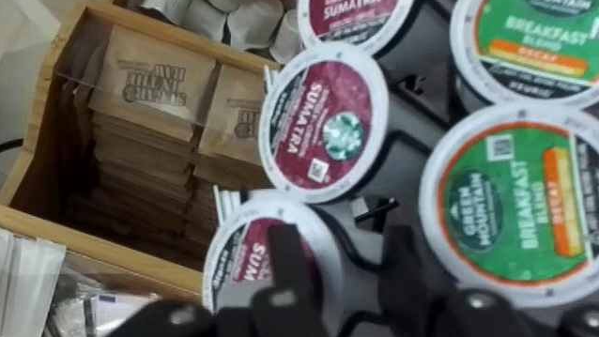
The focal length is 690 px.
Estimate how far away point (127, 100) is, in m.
0.394
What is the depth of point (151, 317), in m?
0.120
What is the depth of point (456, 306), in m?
0.126
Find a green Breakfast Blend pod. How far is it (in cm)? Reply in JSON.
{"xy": [531, 212], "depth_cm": 15.3}
